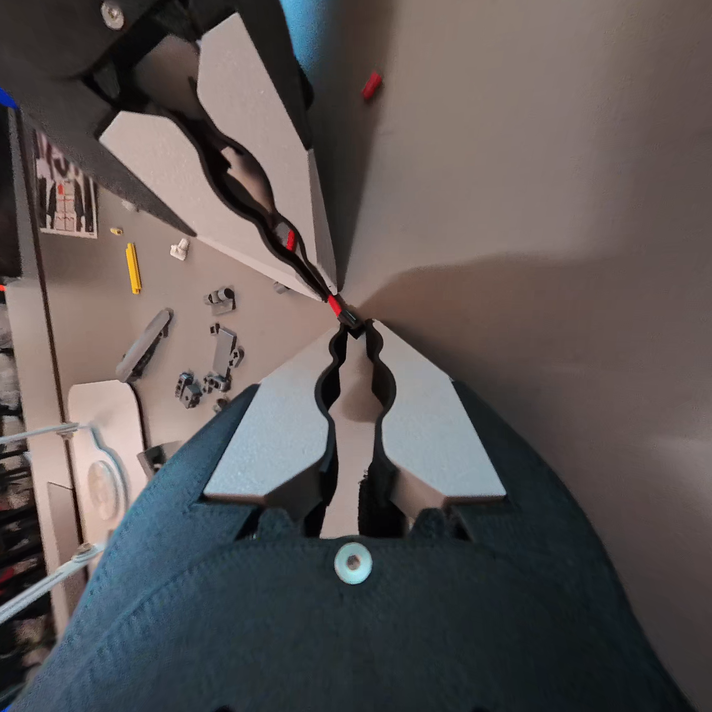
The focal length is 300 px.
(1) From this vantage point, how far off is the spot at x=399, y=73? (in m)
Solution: around 0.137 meters
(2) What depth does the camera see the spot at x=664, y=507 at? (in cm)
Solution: around 10.3 centimeters
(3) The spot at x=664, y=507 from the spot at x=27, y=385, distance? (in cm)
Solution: around 68.8 centimeters
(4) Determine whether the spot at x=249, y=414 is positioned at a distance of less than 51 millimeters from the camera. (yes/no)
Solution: no
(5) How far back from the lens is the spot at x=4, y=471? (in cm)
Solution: around 323.3 centimeters
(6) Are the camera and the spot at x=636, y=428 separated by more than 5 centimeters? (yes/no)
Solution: yes
